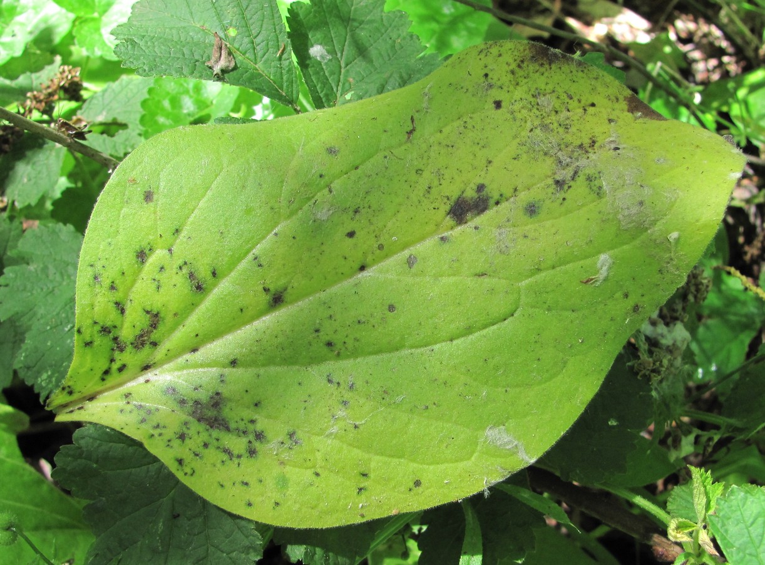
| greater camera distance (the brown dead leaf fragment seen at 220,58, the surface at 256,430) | brown dead leaf fragment seen at 220,58 |
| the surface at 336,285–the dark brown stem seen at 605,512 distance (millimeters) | 87 |
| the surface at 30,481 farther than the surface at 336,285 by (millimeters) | 58 |
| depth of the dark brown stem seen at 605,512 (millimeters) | 201 |
